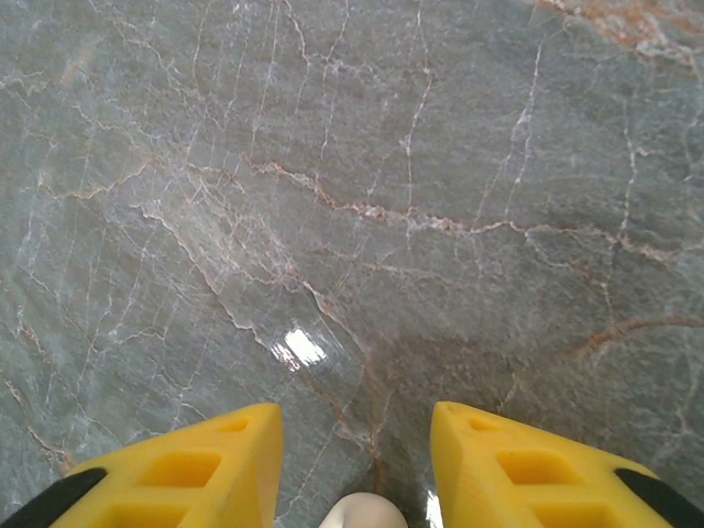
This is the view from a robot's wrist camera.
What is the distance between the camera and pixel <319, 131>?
Approximately 107 mm.
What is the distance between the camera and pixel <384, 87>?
Approximately 99 mm.
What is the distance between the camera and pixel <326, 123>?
Approximately 106 mm.
